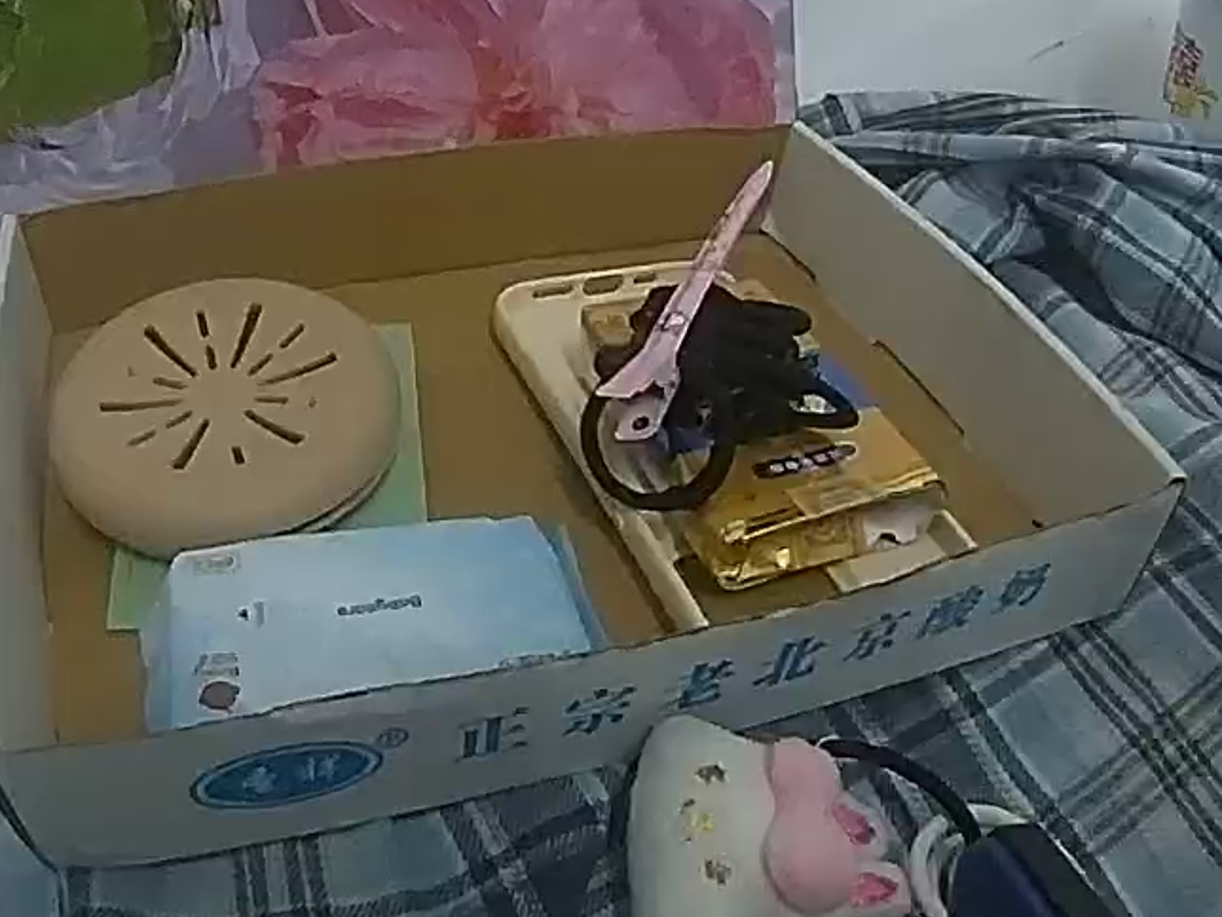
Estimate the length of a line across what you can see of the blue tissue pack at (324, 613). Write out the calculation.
Actual size ≈ 7.8 cm
Edges: (146, 646), (571, 569)
Apparent size = √((571 - 146)² + (646 - 569)²) = 432 px
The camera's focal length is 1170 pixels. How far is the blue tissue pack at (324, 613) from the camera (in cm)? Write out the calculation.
Distance from the camera = focal length × actual size / apparent size = 1170 × 7.8 / 432 = 21.1 cm
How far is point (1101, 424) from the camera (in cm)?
23.6
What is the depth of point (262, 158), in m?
0.355
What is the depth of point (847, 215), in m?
0.321
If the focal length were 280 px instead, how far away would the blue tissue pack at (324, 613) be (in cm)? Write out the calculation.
Distance from the camera = focal length × actual size / apparent size = 280 × 7.8 / 432 = 5.1 cm
